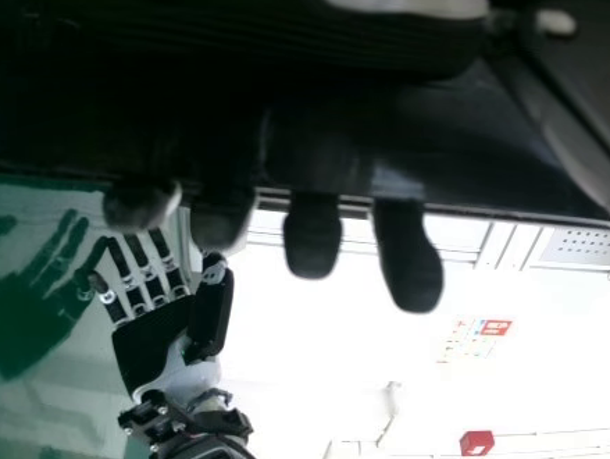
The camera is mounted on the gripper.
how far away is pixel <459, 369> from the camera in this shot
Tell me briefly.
108.0 cm or so.
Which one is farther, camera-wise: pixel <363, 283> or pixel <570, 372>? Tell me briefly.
Pixel <570, 372>, by depth.
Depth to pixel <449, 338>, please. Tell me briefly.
101.9 cm from the camera.
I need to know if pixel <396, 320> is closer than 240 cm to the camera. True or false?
true
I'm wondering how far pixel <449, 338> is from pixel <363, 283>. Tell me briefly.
They're about 24.0 cm apart.
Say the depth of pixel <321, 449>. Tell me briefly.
Looks like 106.8 cm.
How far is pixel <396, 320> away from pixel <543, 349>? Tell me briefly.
About 34.7 cm apart.
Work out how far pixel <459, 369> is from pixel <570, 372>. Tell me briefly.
The distance is about 27.7 cm.
